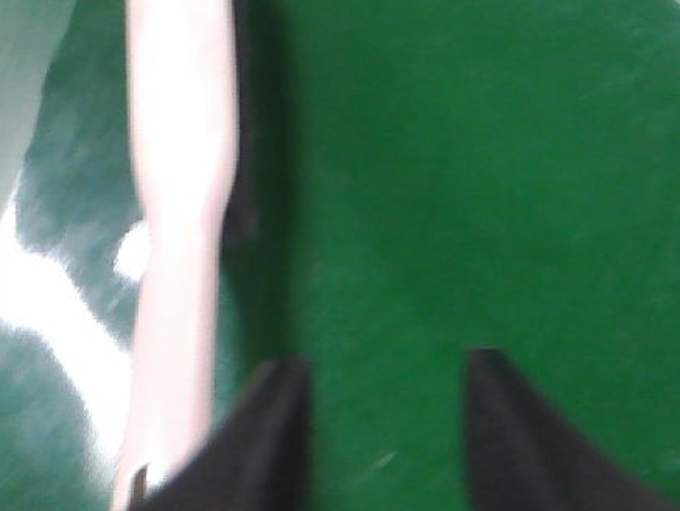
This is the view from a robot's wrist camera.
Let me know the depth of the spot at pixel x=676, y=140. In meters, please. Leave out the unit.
0.332
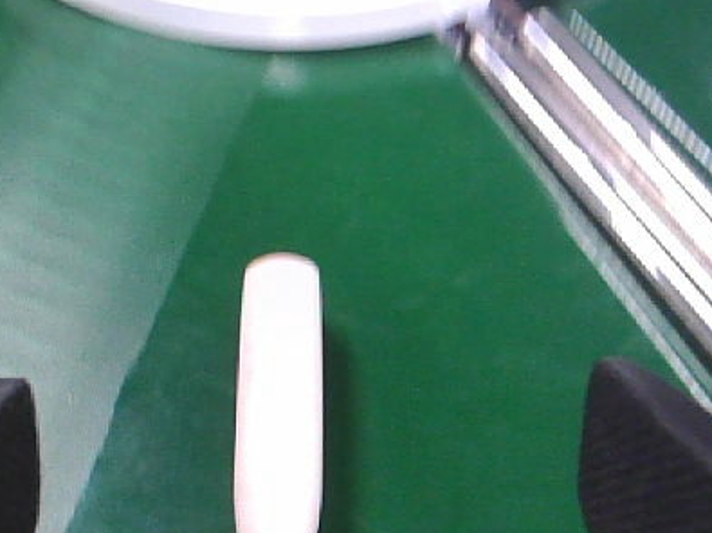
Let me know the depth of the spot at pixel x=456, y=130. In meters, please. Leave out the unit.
0.576
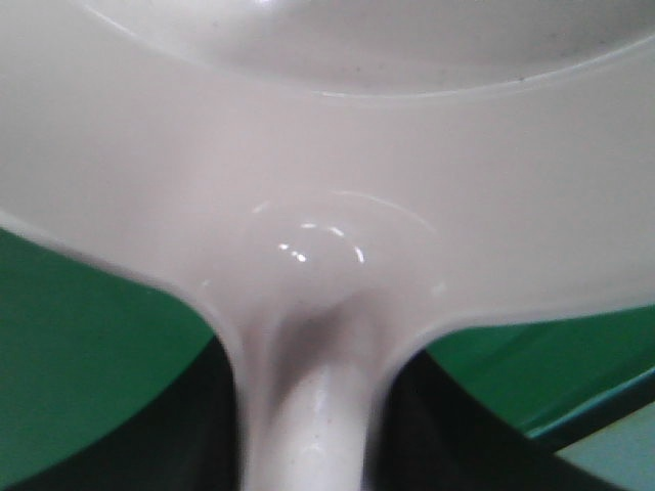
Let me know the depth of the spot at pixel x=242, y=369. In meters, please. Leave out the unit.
0.092
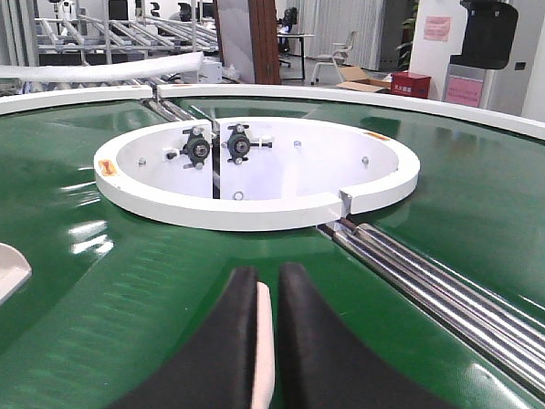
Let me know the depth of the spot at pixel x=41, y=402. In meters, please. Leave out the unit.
0.382
